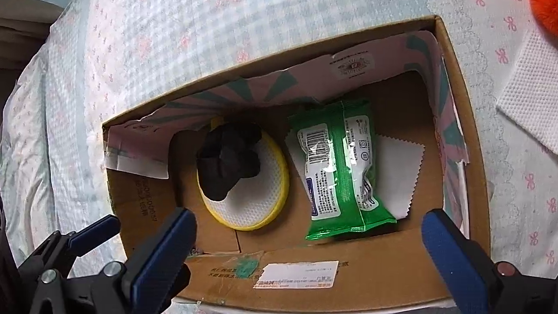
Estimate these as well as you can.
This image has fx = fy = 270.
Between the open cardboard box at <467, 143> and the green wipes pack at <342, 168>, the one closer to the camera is the open cardboard box.
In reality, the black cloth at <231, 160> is 2 inches wide.
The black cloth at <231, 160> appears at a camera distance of 9 inches.
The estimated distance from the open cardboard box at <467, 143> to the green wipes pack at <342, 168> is 4 inches.
